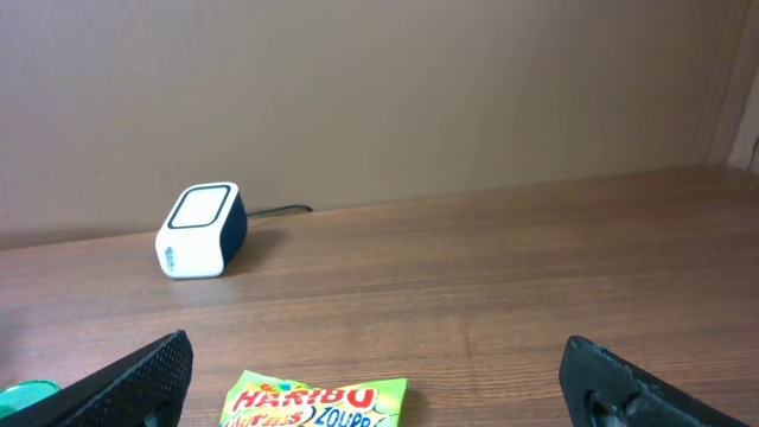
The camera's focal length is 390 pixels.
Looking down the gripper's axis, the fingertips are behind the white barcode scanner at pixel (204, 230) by 14.0 in.
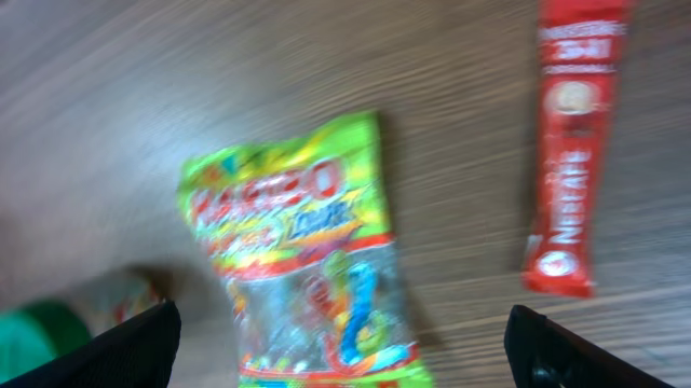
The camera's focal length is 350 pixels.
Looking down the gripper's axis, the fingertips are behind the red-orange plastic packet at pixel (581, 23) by 4.7 in.
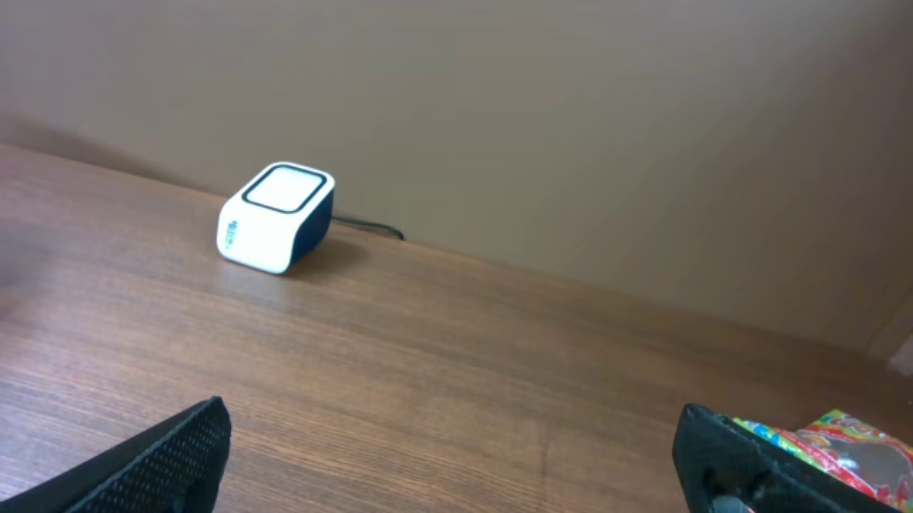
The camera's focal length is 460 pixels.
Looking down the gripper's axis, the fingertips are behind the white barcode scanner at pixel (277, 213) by 15.4 in.
